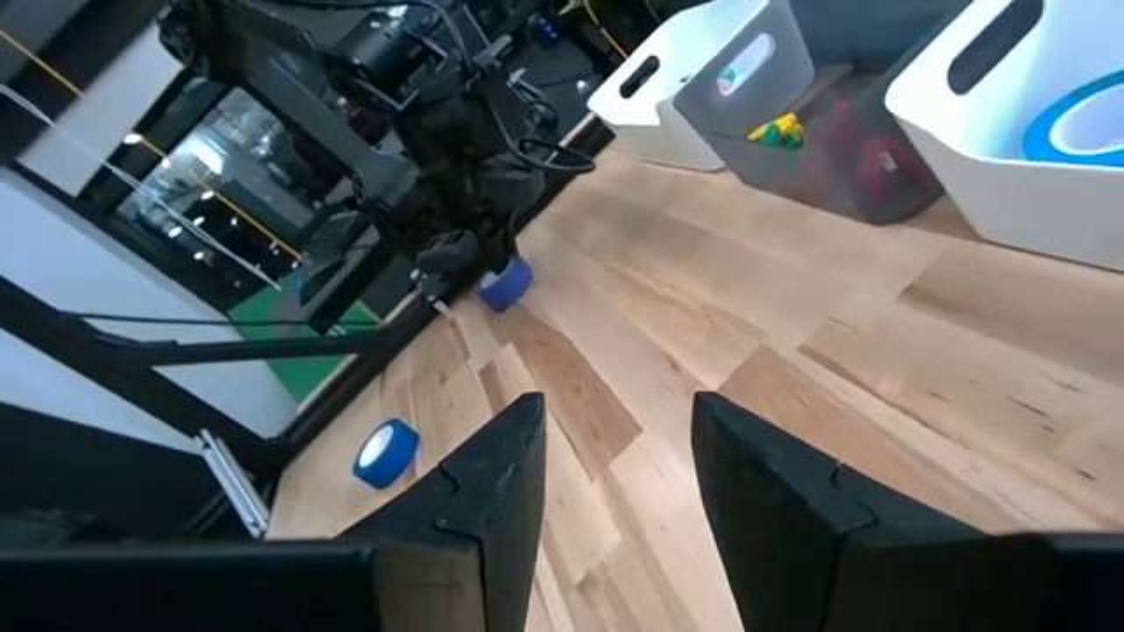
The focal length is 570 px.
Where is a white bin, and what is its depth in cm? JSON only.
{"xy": [1040, 208], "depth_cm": 21.1}
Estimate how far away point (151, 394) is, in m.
0.653
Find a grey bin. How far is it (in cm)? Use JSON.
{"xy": [856, 172], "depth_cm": 29.0}
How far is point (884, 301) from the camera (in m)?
0.276
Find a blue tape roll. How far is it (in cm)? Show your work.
Location: (389, 450)
Edges: (362, 478), (411, 429)
Apparent span = sqrt((411 - 362)**2 + (478 - 429)**2) = 69 px
Actual span ~ 6.0 cm
Distance from the camera = focal length * actual span / apparent span = 570 * 6.0 / 69 = 49.6 cm
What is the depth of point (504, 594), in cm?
7.1
